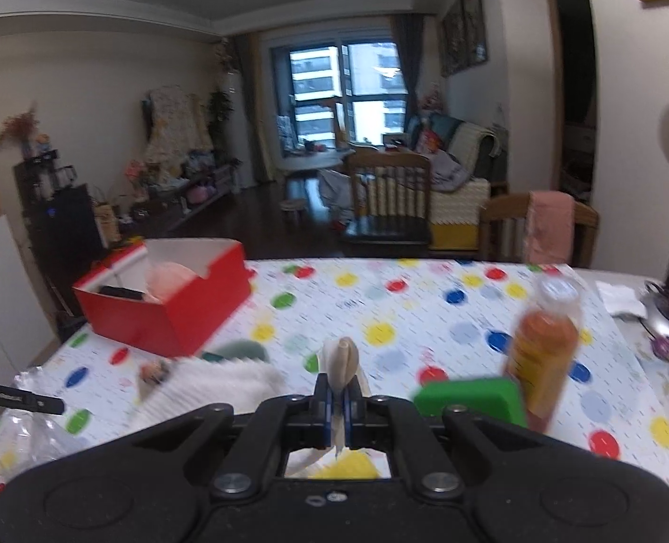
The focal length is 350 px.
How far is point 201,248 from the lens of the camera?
0.627 metres

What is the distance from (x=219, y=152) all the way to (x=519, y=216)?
13.028ft

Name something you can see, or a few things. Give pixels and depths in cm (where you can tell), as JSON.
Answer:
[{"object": "orange bottle", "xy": [541, 350], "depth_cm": 23.9}, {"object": "green sponge", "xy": [468, 397]}]

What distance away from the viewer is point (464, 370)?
410 millimetres

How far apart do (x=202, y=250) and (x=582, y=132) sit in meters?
4.698

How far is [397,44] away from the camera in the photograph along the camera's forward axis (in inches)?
149.28

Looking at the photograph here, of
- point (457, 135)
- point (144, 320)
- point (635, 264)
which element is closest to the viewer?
point (144, 320)

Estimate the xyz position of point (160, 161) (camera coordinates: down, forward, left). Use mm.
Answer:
(-1117, 3069, 1705)

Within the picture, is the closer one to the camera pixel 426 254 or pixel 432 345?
pixel 432 345

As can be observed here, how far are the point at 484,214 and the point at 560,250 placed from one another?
0.949ft

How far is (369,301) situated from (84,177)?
2.779 m

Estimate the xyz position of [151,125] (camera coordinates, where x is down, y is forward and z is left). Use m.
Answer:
(-1.495, 2.986, 1.813)

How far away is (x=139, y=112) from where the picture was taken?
2.830 meters

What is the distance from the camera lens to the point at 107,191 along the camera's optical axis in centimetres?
251.9

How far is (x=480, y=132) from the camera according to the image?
5.856 feet

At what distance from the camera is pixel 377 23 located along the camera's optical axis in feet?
12.331

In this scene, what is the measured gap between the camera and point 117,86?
8.106 ft

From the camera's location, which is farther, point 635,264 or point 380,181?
point 380,181
